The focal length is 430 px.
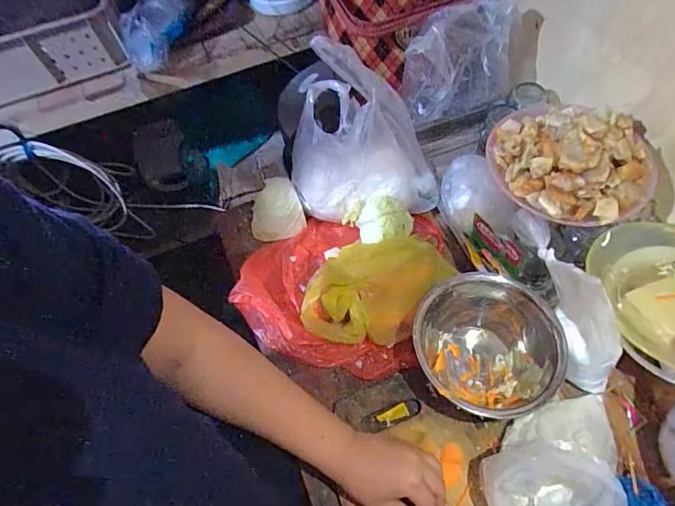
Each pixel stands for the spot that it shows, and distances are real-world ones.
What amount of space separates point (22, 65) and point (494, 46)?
3.486 ft

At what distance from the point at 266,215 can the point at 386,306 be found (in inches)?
10.02

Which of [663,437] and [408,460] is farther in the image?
[663,437]

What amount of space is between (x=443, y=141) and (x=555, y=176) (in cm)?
27.8

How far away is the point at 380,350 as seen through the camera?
0.579 m

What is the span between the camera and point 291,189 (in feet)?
2.129

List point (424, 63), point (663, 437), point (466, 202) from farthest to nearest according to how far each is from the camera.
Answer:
point (424, 63) → point (466, 202) → point (663, 437)

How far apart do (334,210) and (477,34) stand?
0.382 meters

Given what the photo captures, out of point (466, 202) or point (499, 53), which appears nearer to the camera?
point (466, 202)

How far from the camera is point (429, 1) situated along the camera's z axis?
2.281 feet

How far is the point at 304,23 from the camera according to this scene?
43.10 inches

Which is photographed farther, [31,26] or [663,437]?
[31,26]

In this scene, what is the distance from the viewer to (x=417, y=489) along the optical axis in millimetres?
428

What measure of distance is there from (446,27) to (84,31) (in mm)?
856

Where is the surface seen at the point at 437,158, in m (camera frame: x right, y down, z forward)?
(0.186, -0.174, 0.774)

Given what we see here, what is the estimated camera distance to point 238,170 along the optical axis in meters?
1.530

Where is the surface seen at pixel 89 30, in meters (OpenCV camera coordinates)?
(-0.575, -0.521, 1.050)

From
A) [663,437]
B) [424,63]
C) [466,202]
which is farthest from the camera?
[424,63]

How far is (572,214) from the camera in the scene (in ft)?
1.691

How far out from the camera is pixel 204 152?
58.04 inches

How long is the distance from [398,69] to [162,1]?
650 mm

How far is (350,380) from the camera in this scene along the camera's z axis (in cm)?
57.5

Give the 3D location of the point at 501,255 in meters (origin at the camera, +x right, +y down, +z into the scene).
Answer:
(0.230, 0.003, 0.580)
